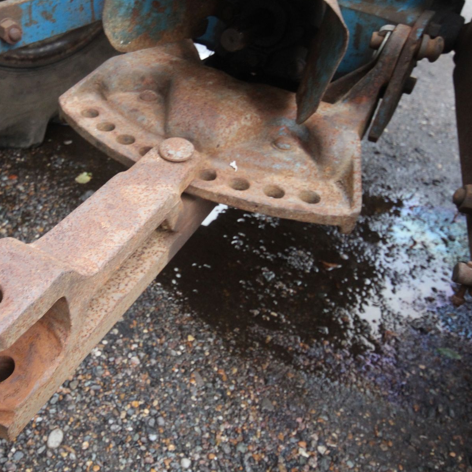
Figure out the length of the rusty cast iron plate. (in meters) My estimate is 0.405 m.
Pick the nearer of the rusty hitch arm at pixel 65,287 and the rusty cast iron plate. I'd say the rusty hitch arm.
